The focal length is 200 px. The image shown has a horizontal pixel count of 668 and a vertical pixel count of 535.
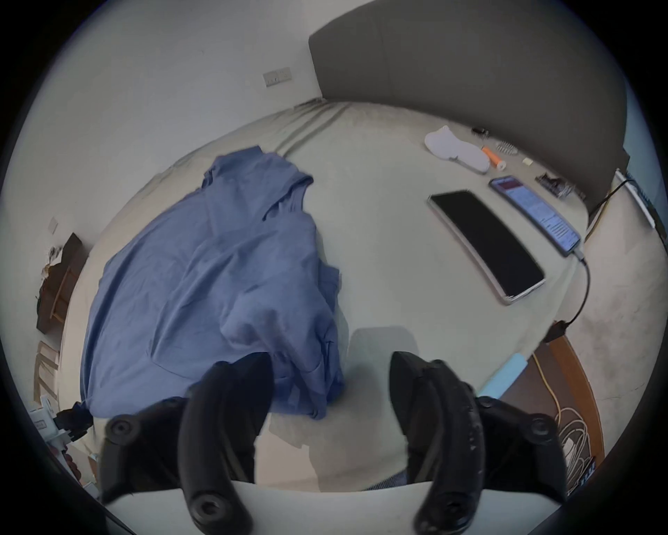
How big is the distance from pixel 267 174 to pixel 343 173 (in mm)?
146

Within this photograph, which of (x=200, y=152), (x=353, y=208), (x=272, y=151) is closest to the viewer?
(x=353, y=208)

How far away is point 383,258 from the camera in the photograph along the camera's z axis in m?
0.18

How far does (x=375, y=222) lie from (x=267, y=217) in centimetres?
14.1

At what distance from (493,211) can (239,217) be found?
0.35 metres

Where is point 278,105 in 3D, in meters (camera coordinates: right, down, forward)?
(-0.359, -1.057, 0.968)

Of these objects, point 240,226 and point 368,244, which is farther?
point 240,226

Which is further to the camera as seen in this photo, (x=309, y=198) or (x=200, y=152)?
(x=200, y=152)

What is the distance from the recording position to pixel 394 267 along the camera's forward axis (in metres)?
0.17

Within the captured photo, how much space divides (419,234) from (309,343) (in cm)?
15.1

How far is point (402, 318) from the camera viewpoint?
0.479 feet

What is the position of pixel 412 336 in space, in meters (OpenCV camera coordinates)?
(0.059, 0.052, 0.136)

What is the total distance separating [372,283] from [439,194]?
0.15 m

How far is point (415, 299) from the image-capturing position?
0.502ft

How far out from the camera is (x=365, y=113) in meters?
0.55

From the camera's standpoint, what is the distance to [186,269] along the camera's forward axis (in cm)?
21.7

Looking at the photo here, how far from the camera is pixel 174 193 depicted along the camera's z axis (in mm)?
474

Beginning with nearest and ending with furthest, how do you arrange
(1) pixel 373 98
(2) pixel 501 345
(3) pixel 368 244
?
(2) pixel 501 345, (3) pixel 368 244, (1) pixel 373 98

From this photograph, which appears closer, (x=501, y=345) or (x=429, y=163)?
(x=501, y=345)

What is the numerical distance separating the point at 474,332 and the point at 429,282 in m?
0.06

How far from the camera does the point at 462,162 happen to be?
0.26 m

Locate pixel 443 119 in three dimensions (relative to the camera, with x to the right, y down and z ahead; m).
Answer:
(0.334, -0.452, 0.429)

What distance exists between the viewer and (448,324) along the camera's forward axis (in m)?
0.13
